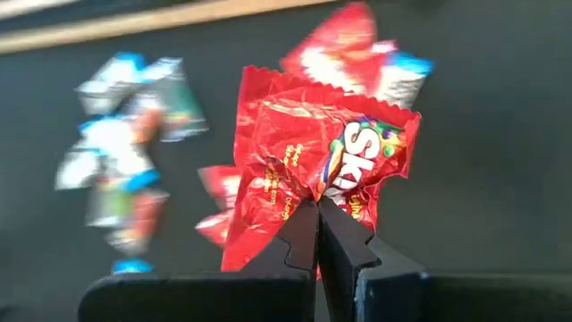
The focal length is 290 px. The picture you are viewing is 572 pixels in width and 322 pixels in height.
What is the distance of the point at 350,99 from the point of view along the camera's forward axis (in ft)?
0.339

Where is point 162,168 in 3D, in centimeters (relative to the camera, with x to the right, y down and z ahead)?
(-13.6, 0.8, 30.3)

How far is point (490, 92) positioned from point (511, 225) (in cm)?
8.8

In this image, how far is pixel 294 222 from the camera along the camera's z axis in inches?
3.21

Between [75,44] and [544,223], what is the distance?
0.475 metres

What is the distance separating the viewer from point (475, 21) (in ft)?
0.591

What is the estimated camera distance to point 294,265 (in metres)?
0.059

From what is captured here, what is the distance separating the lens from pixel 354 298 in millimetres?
61

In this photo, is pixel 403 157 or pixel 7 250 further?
pixel 7 250

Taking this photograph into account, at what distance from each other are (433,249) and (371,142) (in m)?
0.147

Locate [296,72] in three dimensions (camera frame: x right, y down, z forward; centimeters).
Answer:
(0.4, -7.0, 22.6)

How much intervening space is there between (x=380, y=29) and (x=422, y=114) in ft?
0.220

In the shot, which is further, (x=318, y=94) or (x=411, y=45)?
(x=411, y=45)

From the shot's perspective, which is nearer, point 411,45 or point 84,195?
point 411,45

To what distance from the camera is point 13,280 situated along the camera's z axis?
0.449 m

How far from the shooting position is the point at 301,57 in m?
0.223

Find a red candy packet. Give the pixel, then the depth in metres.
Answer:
[326, 152], 0.101 metres

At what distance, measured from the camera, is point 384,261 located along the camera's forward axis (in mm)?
61
